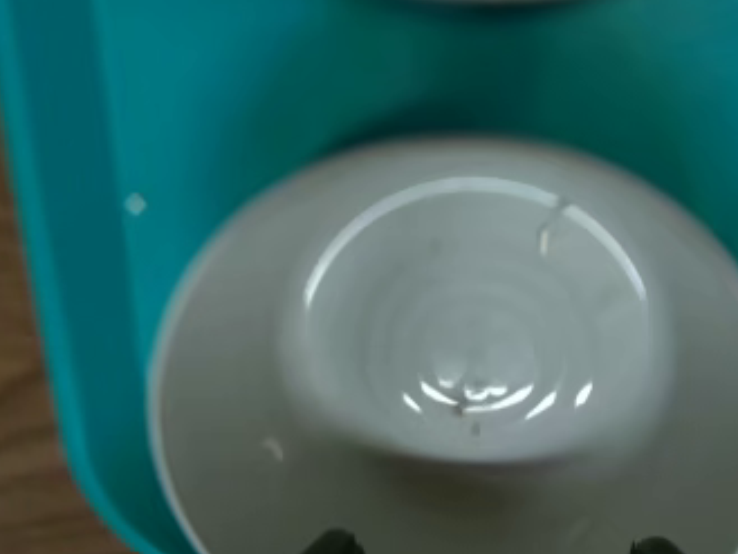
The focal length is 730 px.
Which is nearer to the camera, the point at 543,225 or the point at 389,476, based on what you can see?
the point at 543,225

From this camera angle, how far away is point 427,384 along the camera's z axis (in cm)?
17.8

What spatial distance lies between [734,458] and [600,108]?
0.080m

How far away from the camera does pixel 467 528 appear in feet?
0.590

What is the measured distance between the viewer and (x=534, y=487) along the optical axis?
0.584ft

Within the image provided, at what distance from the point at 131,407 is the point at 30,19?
0.304 ft

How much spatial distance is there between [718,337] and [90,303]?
0.471 feet

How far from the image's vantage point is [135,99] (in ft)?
0.581

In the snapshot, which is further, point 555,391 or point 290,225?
point 555,391

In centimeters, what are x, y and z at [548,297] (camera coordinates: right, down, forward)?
(4.1, 0.5, 16.4)

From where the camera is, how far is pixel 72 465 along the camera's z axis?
19.1 cm

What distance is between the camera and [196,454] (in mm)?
156

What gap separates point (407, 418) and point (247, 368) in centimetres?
4.2

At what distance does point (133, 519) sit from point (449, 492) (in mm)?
83

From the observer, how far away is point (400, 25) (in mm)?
161

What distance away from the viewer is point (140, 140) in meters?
0.180

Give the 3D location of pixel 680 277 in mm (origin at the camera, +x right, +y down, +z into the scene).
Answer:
(65, 0, 145)

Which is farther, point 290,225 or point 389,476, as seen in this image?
point 389,476

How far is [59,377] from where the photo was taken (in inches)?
7.21

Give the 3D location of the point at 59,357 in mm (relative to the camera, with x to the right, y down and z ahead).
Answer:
(-70, 19, 182)

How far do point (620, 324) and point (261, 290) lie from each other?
3.11 inches
